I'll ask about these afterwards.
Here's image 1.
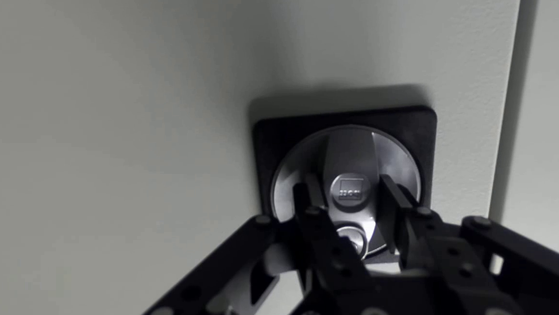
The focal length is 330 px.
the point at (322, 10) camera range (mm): 133
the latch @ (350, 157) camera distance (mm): 150
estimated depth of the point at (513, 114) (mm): 149
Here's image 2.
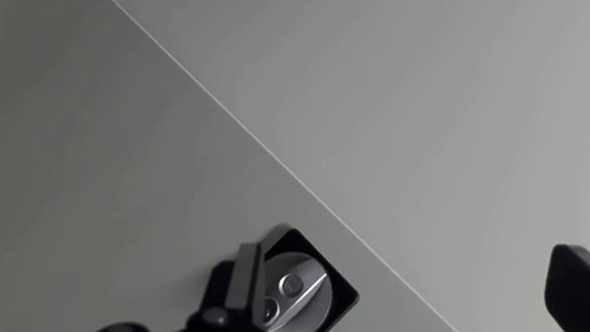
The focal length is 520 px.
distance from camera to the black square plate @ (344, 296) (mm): 431
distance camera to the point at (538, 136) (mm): 497
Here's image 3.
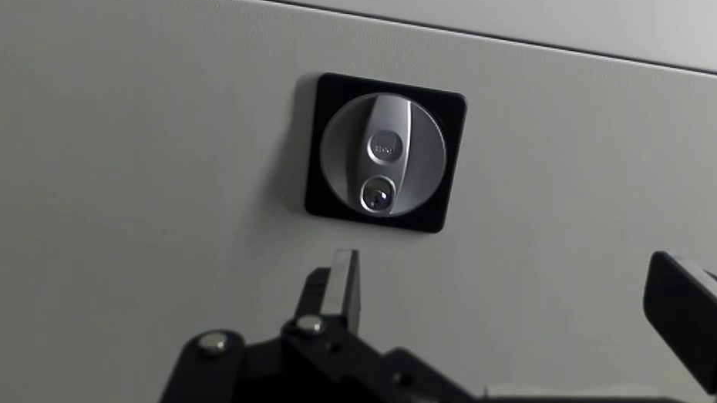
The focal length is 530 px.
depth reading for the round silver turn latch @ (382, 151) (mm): 322
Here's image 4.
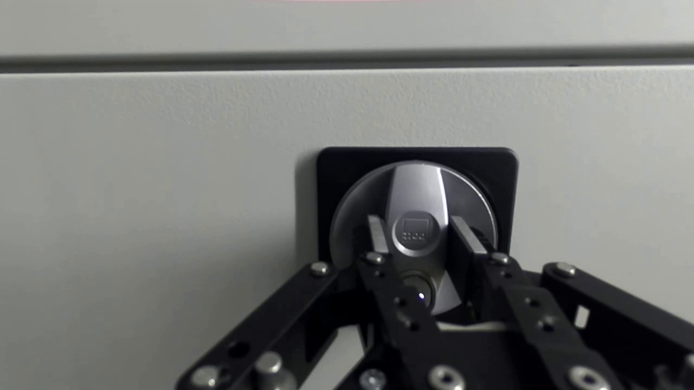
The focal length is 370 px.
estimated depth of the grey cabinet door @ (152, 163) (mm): 164
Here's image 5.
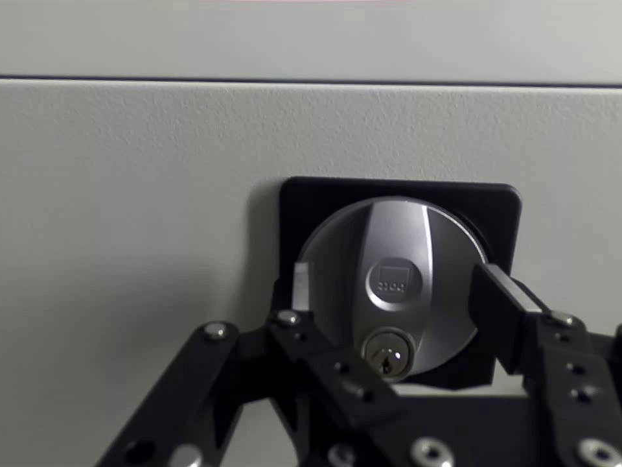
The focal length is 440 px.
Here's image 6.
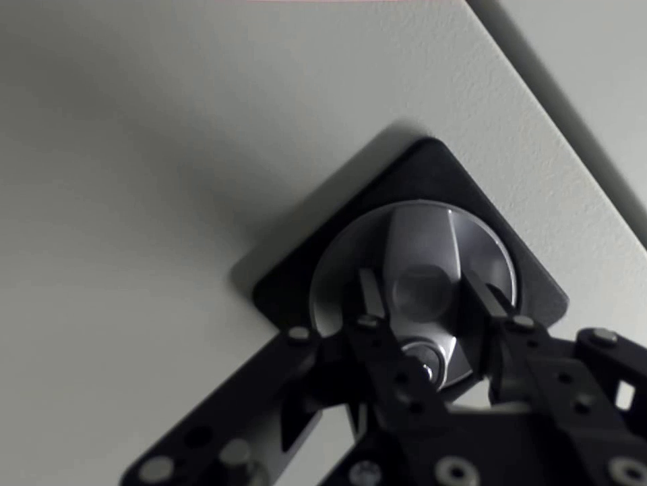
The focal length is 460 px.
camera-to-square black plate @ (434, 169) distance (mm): 147
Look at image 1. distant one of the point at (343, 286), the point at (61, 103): point at (61, 103)
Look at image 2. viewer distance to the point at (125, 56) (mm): 630
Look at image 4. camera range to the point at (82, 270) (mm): 178
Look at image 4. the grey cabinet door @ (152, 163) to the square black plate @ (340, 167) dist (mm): 83
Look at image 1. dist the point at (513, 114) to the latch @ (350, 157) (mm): 77
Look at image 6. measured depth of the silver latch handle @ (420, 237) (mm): 150
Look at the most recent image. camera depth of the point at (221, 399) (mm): 96
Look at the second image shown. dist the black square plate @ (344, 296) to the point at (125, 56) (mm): 394
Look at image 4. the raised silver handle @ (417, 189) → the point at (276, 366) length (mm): 92
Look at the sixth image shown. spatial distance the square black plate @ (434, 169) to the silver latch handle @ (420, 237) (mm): 22
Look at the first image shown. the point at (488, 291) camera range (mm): 77
